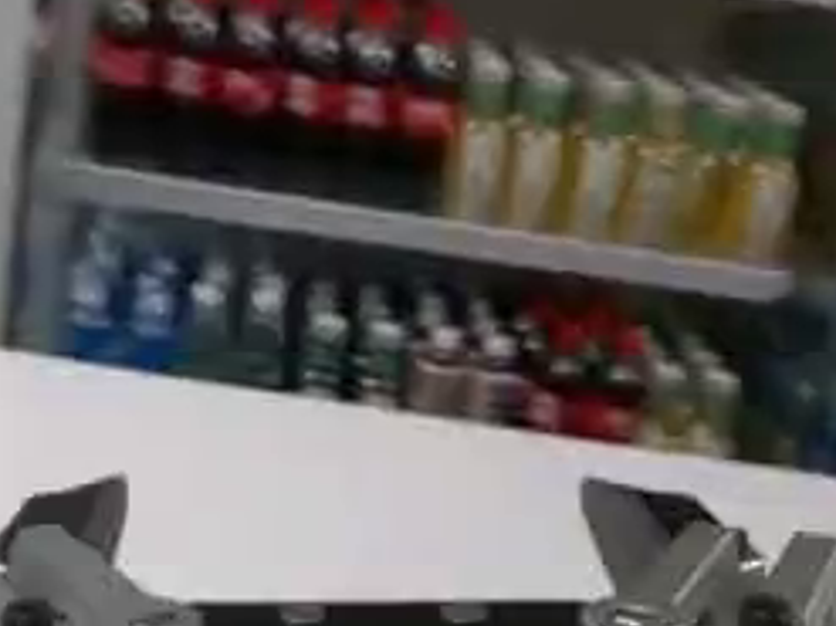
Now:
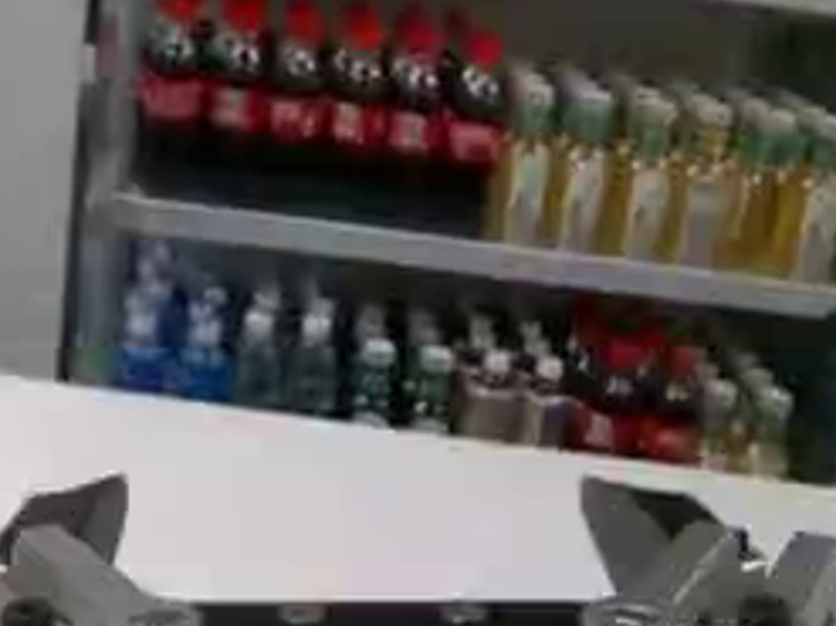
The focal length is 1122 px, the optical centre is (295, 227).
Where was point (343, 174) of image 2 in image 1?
[297, 147]
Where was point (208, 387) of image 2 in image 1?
[156, 358]
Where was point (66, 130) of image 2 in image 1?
[10, 95]
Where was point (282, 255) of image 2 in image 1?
[233, 228]
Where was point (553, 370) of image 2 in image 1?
[501, 348]
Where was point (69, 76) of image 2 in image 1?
[14, 40]
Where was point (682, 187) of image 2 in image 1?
[635, 169]
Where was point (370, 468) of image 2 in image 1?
[307, 442]
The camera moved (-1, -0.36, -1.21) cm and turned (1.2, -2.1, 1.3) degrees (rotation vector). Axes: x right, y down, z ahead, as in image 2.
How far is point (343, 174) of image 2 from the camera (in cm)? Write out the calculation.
In image 1: (297, 147)
Lens distortion: small
Without the rotation = (297, 147) rotated by (-1.2, 2.1, -1.3) degrees = (337, 170)
Parallax in x = 337 - 343 = -6 px, too small to triangulate
Estimated depth: about 135.8 cm
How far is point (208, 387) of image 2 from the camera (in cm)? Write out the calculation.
In image 1: (156, 358)
Lens distortion: small
Without the rotation = (156, 358) rotated by (-1.2, 2.1, -1.3) degrees = (201, 384)
Parallax in x = 201 - 208 = -7 px, too small to triangulate
Estimated depth: about 138.2 cm
